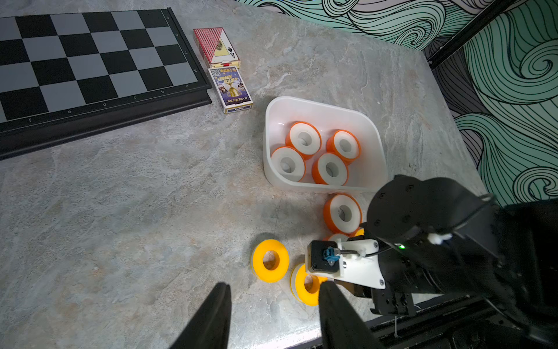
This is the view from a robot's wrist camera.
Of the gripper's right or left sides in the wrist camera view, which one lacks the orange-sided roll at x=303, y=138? left
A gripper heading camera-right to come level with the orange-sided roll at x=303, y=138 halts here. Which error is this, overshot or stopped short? stopped short
